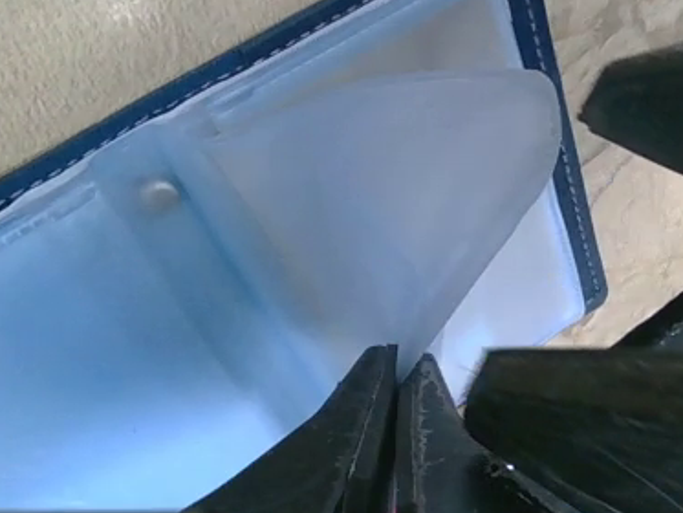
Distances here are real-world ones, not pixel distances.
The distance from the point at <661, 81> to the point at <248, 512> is 85 mm.
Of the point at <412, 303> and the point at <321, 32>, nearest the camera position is the point at <321, 32>.
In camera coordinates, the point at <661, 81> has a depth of 114 mm.
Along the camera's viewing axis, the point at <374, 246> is 153 mm out.
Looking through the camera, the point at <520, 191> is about 159 mm away.
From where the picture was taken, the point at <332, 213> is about 149 mm away.
